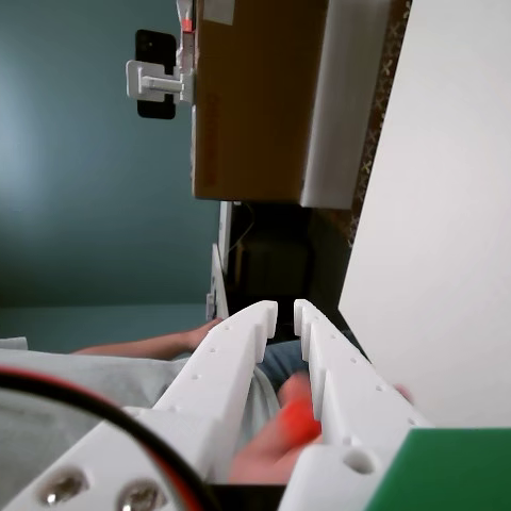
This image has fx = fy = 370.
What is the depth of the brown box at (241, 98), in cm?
80.0
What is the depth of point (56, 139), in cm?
270.1
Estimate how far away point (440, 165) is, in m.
0.342
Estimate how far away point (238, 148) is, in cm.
84.1
